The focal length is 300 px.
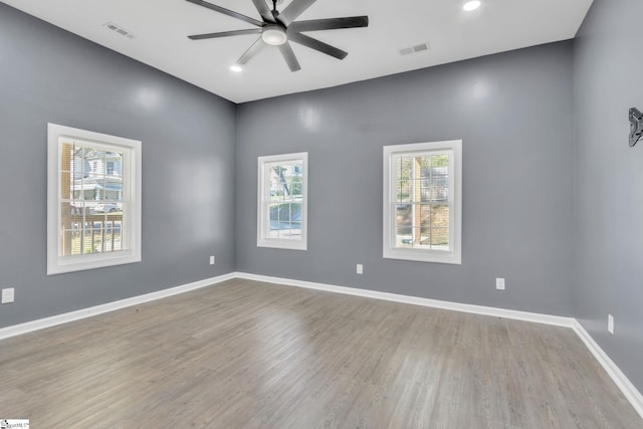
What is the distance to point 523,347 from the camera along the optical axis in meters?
2.83

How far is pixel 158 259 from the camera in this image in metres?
4.32

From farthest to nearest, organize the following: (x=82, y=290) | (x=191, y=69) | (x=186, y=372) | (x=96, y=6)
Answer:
(x=191, y=69) > (x=82, y=290) > (x=96, y=6) > (x=186, y=372)

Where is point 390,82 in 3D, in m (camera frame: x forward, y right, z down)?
(4.33, 0.98, -1.87)

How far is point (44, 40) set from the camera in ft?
10.4

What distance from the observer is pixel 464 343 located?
114 inches

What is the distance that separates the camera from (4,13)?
2887 mm

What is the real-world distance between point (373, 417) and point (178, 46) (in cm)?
419

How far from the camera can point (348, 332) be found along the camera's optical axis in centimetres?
316

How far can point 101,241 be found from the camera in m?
3.80

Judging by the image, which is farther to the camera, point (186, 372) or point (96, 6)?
point (96, 6)

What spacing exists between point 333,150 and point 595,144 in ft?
10.1

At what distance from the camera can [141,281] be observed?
410cm

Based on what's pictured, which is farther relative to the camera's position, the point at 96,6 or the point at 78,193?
the point at 78,193

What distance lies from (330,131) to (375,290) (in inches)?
99.5

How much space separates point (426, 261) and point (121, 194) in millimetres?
4135

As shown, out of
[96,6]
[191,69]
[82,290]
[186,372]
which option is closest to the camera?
[186,372]

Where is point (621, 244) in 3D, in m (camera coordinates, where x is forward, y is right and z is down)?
(2.24, 2.21, 0.22)

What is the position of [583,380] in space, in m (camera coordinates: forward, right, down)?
(2.27, 1.96, 1.24)

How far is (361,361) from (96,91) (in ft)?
13.6

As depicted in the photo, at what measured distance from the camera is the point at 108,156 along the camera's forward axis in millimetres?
3842

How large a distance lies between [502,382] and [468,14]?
3.27m

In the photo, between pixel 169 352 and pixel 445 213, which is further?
pixel 445 213
